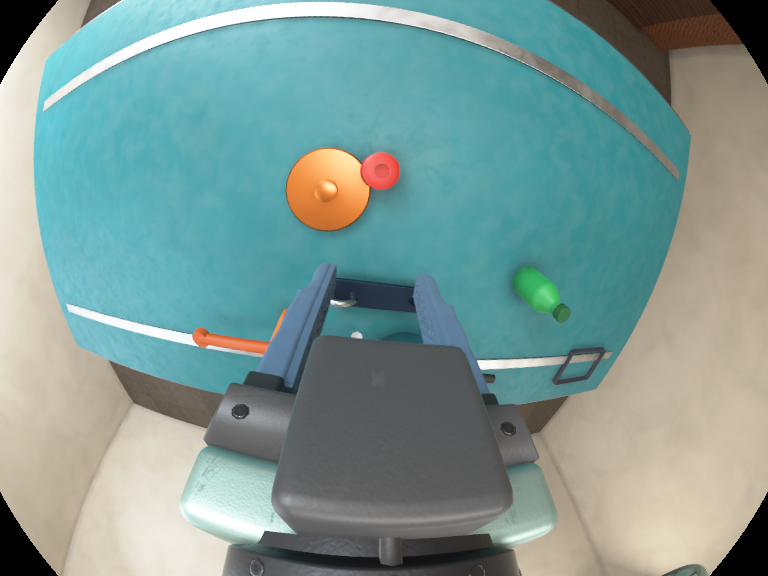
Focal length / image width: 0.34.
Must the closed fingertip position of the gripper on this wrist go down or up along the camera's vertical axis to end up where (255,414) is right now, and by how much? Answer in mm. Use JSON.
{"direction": "down", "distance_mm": 35}

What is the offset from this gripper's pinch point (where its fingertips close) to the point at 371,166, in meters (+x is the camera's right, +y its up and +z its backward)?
(-0.014, 0.179, -0.199)

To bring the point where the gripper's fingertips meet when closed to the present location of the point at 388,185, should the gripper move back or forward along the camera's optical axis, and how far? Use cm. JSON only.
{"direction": "forward", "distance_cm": 21.9}

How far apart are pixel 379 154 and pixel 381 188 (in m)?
0.054

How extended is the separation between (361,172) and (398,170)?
0.190 ft

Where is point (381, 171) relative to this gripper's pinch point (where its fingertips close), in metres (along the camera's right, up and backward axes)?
(0.001, 0.175, -0.210)

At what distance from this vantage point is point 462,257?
19.11 inches

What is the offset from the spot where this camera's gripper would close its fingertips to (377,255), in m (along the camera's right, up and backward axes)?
(-0.006, 0.054, -0.302)

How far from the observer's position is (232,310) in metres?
0.497

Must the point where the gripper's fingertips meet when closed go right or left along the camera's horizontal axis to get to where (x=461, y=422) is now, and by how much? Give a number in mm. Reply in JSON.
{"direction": "right", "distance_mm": 17}

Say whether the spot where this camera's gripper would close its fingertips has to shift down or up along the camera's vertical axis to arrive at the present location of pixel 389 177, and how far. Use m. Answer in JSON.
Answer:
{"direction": "up", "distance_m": 0.166}

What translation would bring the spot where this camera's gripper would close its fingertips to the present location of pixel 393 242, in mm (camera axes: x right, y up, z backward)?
(22, 76, -293)

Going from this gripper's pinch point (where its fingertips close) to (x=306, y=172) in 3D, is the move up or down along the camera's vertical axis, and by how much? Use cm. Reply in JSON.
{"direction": "up", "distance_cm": 18.2}

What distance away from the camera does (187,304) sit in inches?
18.89

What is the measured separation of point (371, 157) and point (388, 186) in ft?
0.175

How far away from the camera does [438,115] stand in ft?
1.189

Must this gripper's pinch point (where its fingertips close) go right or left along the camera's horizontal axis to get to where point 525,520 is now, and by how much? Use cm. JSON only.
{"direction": "right", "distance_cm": 3.4}

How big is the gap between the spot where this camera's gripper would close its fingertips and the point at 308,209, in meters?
0.300

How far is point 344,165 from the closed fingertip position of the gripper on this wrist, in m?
0.294

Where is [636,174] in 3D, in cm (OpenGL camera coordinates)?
(66.0, 29.7, -40.9)
